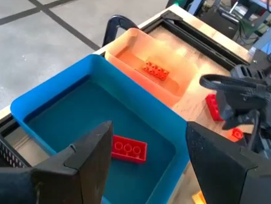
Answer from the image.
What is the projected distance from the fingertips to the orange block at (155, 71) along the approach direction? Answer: 382 millimeters in the pointing direction.
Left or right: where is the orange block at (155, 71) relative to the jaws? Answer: Right, I think.
